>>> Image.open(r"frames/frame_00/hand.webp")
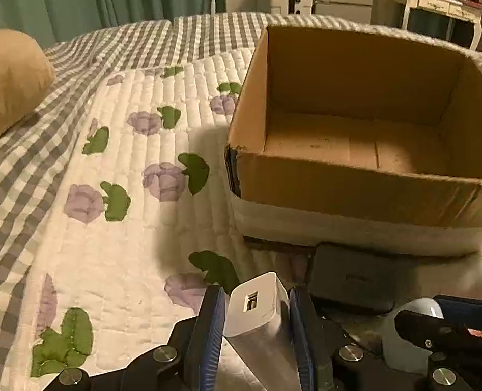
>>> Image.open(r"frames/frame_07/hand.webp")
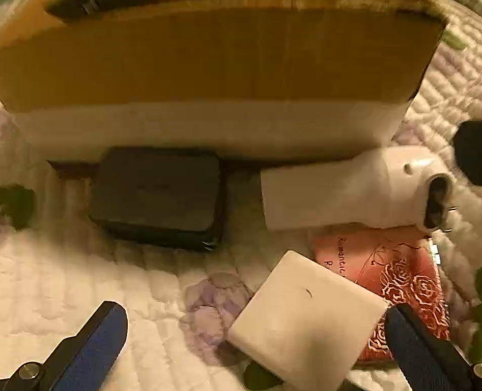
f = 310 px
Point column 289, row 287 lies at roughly 12.2cm from the camera.
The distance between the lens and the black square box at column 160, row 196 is 14.3cm.
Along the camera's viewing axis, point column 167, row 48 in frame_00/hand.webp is 49.1cm out.
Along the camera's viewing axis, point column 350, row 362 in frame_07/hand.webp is 10.0cm out.
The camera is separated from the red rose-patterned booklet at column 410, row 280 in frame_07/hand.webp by 13.5cm.
